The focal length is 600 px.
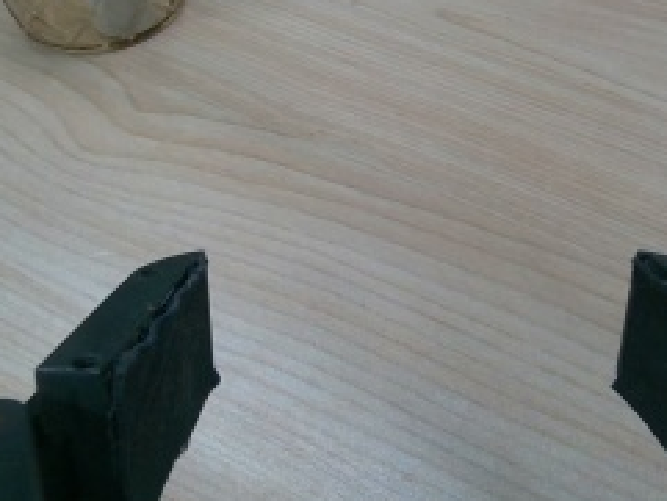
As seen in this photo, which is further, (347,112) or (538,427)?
(347,112)

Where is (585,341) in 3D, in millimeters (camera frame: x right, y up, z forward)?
(68, -25, 159)

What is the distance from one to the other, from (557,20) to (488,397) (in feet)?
0.558

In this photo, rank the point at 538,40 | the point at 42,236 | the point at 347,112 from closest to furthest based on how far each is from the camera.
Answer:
1. the point at 42,236
2. the point at 347,112
3. the point at 538,40

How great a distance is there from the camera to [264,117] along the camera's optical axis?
217 millimetres

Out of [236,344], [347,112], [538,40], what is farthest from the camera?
[538,40]

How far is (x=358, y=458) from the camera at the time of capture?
5.69 inches

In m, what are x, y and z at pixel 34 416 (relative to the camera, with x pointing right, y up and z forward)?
(-0.033, -0.018, 0.067)

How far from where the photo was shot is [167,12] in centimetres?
25.0

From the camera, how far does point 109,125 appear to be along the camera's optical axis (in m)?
0.218

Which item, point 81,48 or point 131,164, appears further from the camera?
point 81,48

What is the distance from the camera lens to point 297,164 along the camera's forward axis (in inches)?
7.96

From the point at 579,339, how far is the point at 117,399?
0.129 metres

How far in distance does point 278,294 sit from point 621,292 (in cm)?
9.8

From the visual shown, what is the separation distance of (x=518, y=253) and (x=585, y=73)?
0.092m

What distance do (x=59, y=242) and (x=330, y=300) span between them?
8.7cm

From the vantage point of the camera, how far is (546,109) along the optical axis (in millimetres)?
213

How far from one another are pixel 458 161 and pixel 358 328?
7.1 cm

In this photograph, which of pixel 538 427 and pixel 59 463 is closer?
pixel 59 463

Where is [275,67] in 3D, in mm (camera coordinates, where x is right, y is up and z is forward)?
(-22, 70, 233)

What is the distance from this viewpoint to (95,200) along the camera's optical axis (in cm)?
19.7

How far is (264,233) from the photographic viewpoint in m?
0.186

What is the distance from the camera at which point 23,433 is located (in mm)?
63
